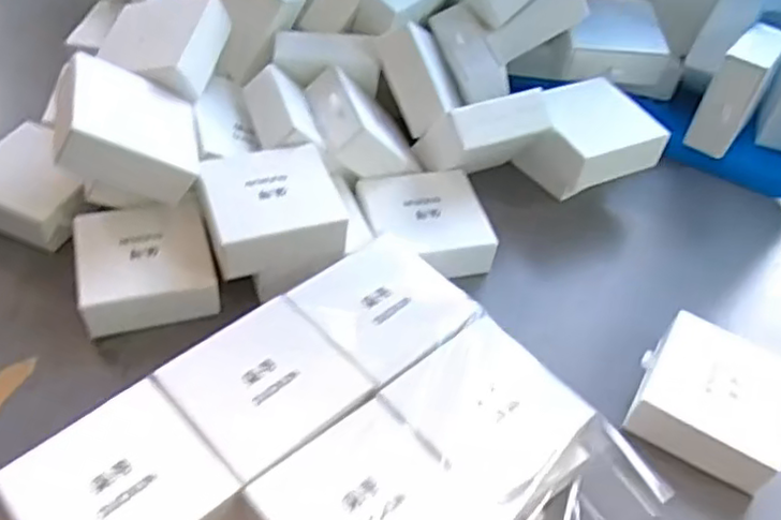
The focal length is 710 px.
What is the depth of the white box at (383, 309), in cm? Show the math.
Edge pixels: (287, 293), (479, 309)
Real size ≈ 12.7 cm
Size in the image = √((479 - 287)² + (309 - 293)²) = 193 px
Depth = focal length × real size / size in the image = 710 × 12.7 / 193 = 46.7 cm
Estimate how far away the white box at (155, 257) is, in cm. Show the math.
Edge pixels: (75, 279), (211, 252)
Real size ≈ 10.3 cm
Size in the image = √((211 - 75)² + (279 - 252)²) = 139 px
Depth = focal length × real size / size in the image = 710 × 10.3 / 139 = 52.6 cm
